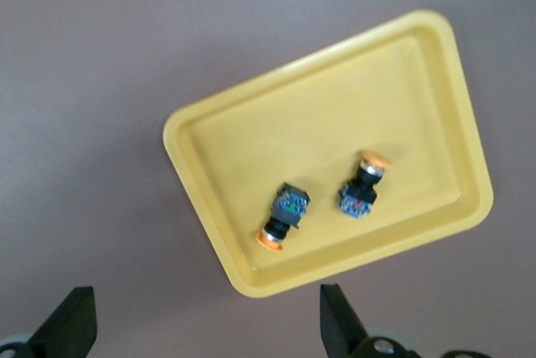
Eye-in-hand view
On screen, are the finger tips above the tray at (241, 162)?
No.
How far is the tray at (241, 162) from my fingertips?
Approximately 12.3 inches.
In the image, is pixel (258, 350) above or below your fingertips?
Below.
